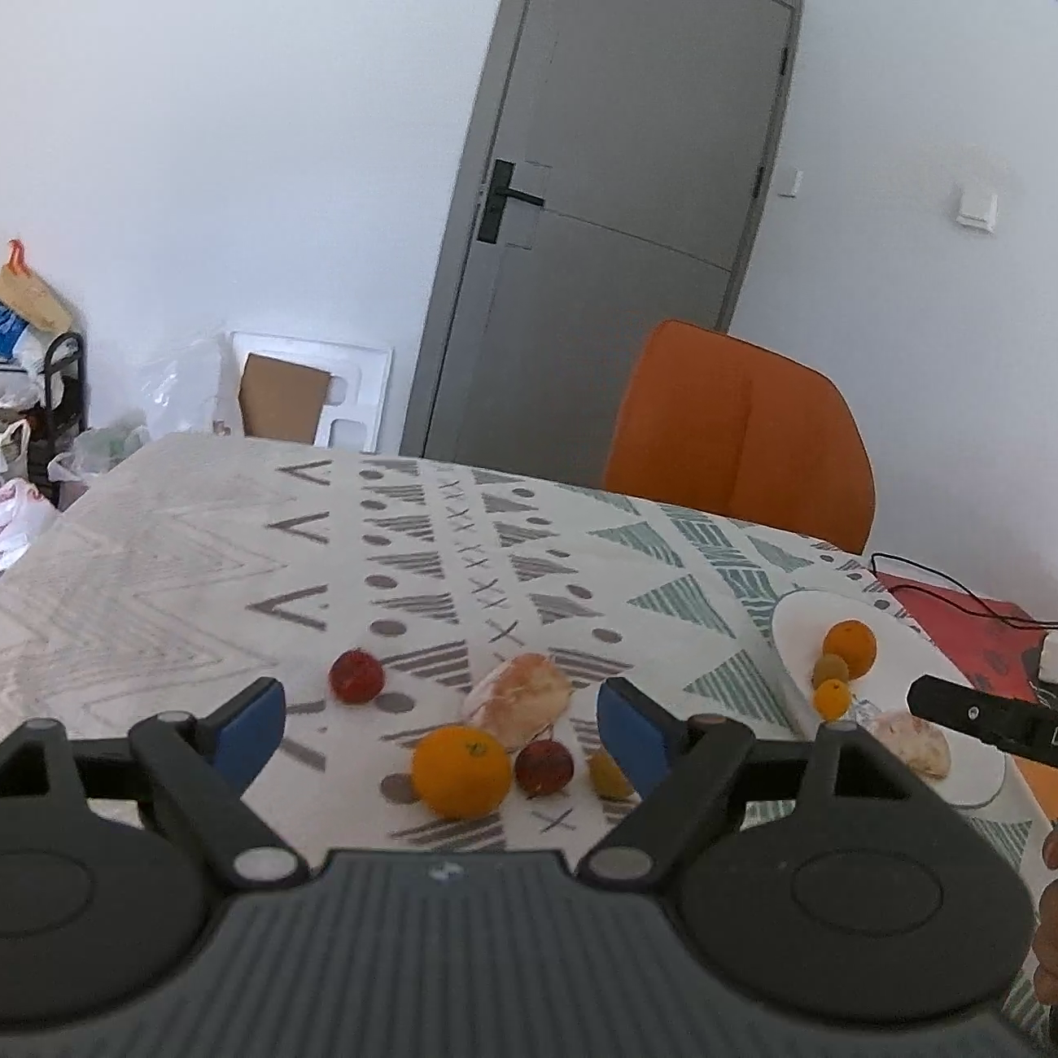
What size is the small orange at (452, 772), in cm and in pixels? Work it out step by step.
Actual size ≈ 3.9 cm
Edge pixels: (411, 772), (512, 772)
Size in pixels = 512 − 411 = 101 px
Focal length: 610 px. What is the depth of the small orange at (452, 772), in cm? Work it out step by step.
Depth = focal length × actual size ÷ size in pixels = 610 × 3.9 ÷ 101 = 23.6 cm
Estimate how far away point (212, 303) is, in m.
1.494
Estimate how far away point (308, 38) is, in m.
1.132
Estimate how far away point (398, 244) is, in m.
1.461
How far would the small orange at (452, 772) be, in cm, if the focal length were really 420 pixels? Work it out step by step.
Depth = focal length × actual size ÷ size in pixels = 420 × 3.9 ÷ 101 = 16.2 cm
